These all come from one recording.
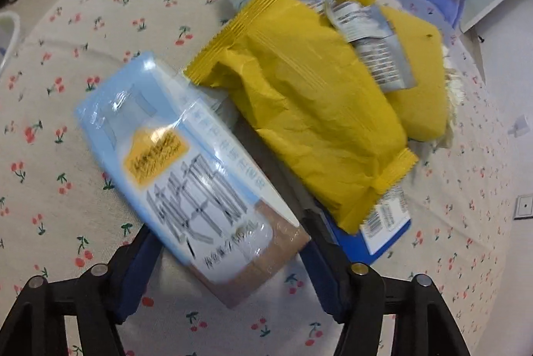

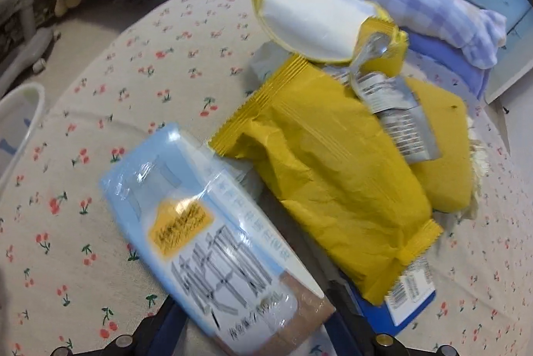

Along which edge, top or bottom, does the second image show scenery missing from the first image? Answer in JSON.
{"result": "top"}
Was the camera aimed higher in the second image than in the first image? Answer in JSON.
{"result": "yes"}
